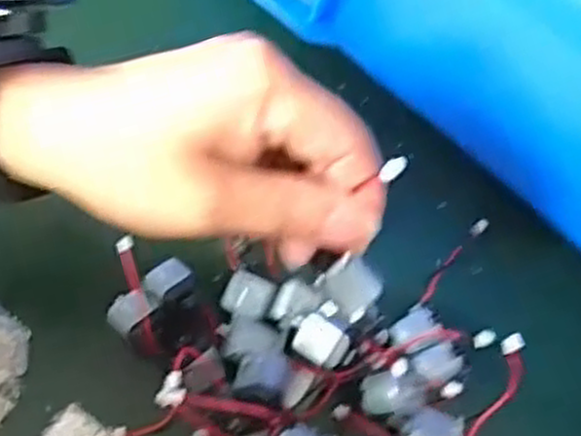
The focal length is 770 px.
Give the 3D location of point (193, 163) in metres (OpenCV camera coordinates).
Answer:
(-0.028, -0.016, 0.219)

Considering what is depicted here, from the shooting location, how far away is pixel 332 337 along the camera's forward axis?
1.025 feet

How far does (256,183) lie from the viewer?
0.757 feet

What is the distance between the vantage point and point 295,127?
22.5cm

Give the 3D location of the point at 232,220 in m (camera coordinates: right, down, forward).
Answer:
(-0.018, 0.001, 0.229)

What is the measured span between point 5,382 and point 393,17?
0.736ft

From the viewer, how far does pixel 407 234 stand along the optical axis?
38.4cm

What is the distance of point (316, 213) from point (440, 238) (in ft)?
0.504

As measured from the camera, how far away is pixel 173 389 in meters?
0.263

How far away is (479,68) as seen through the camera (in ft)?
1.058

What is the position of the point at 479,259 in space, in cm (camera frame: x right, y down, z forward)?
(8.4, 1.8, 36.6)

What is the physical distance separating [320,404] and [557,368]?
11.0 cm

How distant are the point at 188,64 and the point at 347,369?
151mm

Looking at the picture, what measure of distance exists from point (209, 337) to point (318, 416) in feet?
0.176

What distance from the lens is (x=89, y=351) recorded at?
1.271 feet

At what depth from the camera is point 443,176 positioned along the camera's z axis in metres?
0.376

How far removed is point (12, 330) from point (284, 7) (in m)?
0.194

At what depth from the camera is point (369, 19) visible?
351 millimetres
